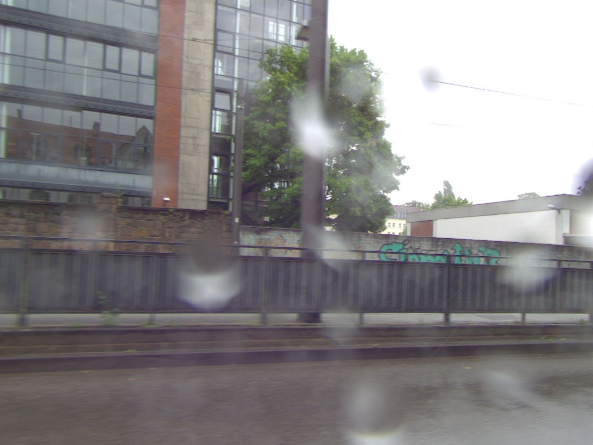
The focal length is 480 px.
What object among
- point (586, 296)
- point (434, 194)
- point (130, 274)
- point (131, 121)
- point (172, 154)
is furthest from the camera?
point (434, 194)

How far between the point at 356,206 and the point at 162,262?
16.9 metres

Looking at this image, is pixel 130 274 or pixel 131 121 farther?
pixel 131 121

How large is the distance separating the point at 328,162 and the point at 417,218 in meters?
18.8

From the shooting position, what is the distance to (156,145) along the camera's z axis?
22686 millimetres

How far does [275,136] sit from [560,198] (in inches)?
651

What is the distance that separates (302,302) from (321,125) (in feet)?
7.90

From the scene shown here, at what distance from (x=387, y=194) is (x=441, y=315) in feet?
55.4

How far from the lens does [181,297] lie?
6380 millimetres

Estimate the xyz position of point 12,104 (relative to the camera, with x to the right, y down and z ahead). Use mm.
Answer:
(-13739, -5481, 23723)

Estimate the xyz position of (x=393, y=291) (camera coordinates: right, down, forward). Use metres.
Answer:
(1.43, 0.99, 6.99)

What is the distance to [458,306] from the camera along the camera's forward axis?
24.6 ft

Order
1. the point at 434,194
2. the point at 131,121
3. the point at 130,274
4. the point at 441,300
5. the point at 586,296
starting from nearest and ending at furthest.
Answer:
the point at 130,274, the point at 441,300, the point at 586,296, the point at 131,121, the point at 434,194

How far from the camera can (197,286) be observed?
6134 mm

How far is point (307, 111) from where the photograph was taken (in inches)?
267

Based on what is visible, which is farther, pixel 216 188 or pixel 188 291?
pixel 216 188

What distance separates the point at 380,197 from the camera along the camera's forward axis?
23.6 metres

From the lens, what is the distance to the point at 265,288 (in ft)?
21.0

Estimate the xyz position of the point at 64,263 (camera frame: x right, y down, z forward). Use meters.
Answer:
(-2.76, 0.47, 5.76)

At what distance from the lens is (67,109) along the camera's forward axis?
24.0 m

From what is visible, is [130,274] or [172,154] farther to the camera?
[172,154]

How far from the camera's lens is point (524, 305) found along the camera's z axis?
319 inches

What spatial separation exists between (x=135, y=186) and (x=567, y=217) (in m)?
23.5
